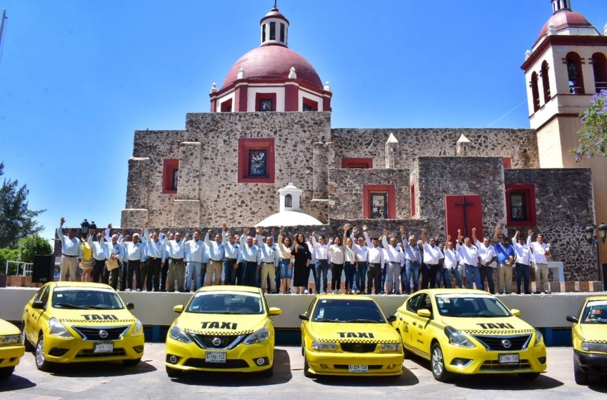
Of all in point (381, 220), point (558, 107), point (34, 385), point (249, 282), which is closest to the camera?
point (34, 385)

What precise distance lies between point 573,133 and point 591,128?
7.63 ft

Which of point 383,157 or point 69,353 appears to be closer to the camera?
point 69,353

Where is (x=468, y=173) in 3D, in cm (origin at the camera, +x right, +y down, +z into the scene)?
(634, -103, 1777)

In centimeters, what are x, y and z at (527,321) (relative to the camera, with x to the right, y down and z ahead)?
(506, 274, 1047)

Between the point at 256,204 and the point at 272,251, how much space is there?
34.1 feet

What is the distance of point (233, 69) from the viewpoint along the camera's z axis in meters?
25.7

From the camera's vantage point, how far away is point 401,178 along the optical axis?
19391mm

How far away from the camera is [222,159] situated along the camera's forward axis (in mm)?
22219

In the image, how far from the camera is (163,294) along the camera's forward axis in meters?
10.4

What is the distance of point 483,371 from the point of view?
6676 mm

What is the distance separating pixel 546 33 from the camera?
72.5 feet

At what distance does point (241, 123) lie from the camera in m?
22.4

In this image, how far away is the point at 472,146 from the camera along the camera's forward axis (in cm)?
2291

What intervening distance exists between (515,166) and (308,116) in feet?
34.4

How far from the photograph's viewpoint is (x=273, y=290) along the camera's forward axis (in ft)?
38.7

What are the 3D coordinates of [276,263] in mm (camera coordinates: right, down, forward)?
(-709, 1648, 11938)

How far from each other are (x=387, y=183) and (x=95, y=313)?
45.2 ft

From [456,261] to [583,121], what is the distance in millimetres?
10126

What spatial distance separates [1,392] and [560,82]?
2322cm

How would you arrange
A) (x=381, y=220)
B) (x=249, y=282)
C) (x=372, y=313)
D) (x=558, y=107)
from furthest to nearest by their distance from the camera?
(x=558, y=107) → (x=381, y=220) → (x=249, y=282) → (x=372, y=313)

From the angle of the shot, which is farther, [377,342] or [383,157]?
[383,157]

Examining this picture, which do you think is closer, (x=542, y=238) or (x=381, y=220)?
(x=542, y=238)
